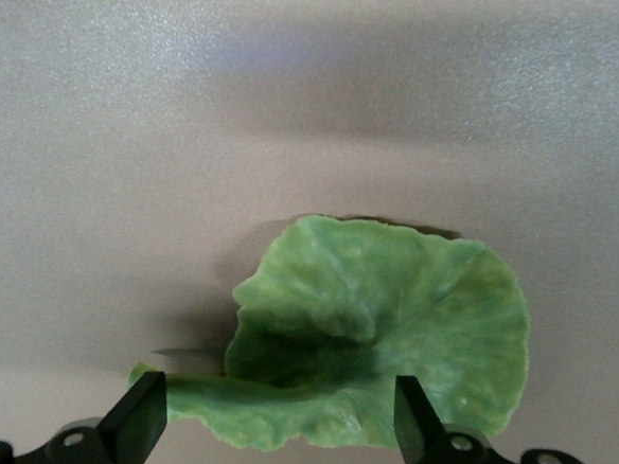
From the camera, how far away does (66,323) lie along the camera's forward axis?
16.2 centimetres

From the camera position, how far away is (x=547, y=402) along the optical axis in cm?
17.3

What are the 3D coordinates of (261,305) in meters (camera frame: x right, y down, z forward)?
(-0.018, 0.027, 0.150)

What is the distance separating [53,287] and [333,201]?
0.370 feet

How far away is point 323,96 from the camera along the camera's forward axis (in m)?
0.130

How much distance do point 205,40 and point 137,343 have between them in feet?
0.387

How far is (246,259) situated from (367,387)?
0.232 ft

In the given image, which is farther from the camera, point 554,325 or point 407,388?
point 554,325

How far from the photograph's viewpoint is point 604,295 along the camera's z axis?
0.154m

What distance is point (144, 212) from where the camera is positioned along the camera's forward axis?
14.5cm

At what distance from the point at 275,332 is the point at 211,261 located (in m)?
0.036

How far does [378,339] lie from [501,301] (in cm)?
4.6

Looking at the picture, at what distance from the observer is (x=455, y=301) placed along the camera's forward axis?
0.147 meters

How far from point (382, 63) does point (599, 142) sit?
0.076 m

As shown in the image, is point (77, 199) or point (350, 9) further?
point (77, 199)

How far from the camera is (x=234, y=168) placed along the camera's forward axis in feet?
0.456

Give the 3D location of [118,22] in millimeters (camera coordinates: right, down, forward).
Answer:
(-57, -63, 123)

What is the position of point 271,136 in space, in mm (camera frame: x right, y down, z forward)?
(-12, -31, 135)

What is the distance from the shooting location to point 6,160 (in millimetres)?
139

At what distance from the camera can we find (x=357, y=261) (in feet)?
0.475

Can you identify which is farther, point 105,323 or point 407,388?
point 105,323
